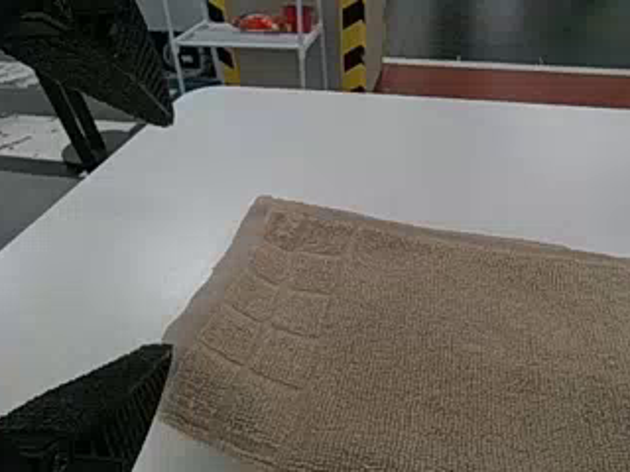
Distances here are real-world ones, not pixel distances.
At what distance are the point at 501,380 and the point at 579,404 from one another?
34 mm

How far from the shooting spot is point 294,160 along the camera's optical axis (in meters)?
0.364

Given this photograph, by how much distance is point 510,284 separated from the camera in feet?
0.795

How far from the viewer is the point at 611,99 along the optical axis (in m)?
2.229

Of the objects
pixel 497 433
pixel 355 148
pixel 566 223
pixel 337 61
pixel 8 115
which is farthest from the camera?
pixel 8 115

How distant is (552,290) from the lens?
0.235m

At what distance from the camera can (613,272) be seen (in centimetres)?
24.0

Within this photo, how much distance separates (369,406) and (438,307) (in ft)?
0.231

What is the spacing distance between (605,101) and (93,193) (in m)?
2.654

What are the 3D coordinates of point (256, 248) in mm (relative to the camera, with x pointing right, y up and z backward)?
(-38, -8, -284)

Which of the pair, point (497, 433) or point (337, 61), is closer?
point (497, 433)

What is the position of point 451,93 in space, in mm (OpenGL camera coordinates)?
(790, 824, -2404)

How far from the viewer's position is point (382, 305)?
0.786 feet

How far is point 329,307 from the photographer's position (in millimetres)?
242

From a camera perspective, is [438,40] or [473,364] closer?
[473,364]

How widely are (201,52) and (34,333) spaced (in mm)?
2261

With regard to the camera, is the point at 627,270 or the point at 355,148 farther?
the point at 355,148

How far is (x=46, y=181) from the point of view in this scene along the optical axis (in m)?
1.843

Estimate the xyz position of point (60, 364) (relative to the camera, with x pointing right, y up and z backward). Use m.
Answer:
(-0.133, -0.068, -0.231)

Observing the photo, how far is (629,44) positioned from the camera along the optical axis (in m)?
2.879

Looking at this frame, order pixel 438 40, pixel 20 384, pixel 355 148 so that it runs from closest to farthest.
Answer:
pixel 20 384 → pixel 355 148 → pixel 438 40

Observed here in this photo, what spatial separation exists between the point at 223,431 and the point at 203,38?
189.4cm

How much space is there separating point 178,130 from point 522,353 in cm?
35.7
